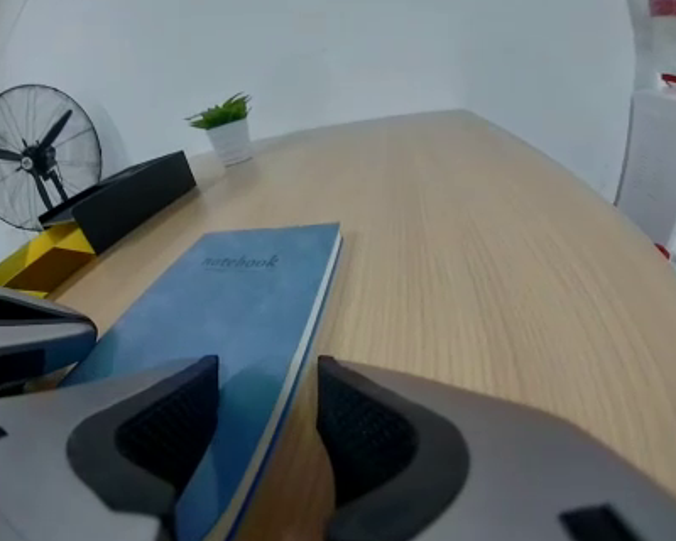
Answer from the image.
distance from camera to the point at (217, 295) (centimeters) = 16
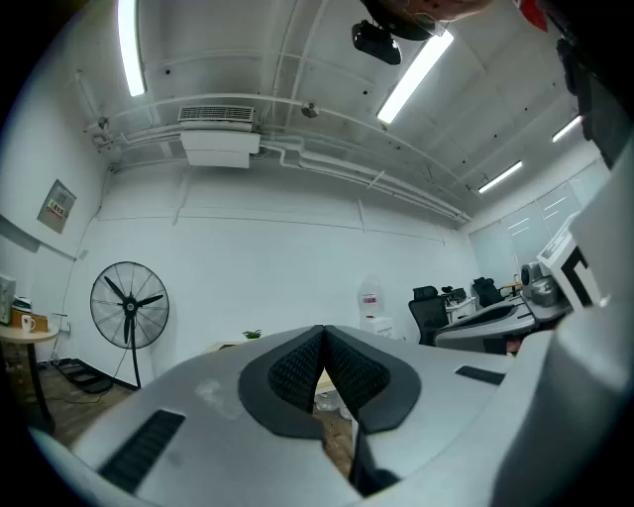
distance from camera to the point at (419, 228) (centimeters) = 286
